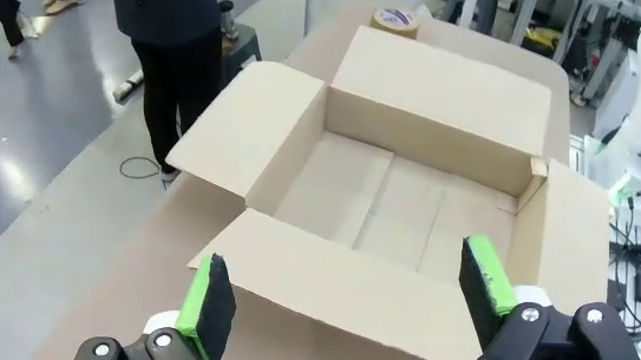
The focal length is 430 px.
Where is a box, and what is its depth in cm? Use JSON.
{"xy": [365, 175], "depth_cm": 66.2}
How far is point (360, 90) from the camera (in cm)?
64.7
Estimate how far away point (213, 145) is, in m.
0.543
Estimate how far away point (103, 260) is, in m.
1.437
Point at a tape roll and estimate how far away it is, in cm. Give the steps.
Pixel: (399, 21)
Opposite edges: (373, 15), (417, 27)
Apparent span = √((417 − 373)² + (27 − 15)²) = 46 px
Actual span ≈ 10.1 cm
Depth = focal length × actual span / apparent span = 430 × 10.1 / 46 = 94.4 cm
